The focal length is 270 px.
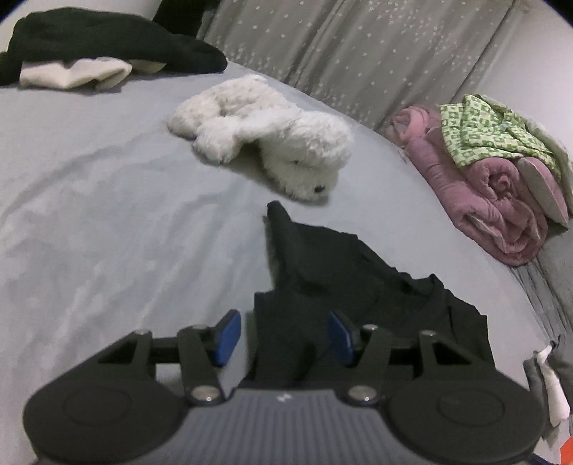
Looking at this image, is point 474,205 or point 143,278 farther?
point 474,205

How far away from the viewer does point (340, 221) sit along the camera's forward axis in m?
0.37

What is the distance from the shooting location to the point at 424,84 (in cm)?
166.7

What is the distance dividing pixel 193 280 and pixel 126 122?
0.28 metres

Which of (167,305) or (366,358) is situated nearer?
(366,358)

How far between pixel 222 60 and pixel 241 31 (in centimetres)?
143.1

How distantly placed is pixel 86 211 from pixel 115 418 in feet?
0.68

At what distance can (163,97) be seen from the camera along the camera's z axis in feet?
1.39

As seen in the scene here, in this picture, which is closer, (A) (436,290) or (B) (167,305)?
(B) (167,305)

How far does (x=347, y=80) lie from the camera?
1776mm

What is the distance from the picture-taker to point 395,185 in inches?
25.51

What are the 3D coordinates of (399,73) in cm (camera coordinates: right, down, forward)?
(92.6, -144.2, 165.6)

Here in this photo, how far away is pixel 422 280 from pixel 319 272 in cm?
19.9

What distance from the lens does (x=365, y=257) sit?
0.32 metres

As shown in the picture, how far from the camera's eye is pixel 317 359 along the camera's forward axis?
0.19 meters

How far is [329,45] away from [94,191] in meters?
2.14

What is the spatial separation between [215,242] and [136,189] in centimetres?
9.9

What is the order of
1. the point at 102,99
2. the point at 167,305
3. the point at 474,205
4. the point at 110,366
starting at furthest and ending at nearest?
the point at 474,205 → the point at 102,99 → the point at 167,305 → the point at 110,366

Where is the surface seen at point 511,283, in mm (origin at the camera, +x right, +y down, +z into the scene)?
(790, 108, 675)

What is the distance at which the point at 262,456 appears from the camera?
0.04 metres

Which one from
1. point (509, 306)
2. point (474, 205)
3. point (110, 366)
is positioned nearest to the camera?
point (110, 366)

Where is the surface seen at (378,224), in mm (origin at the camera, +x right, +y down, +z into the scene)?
(156, -46, 423)

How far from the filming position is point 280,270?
24.2 cm
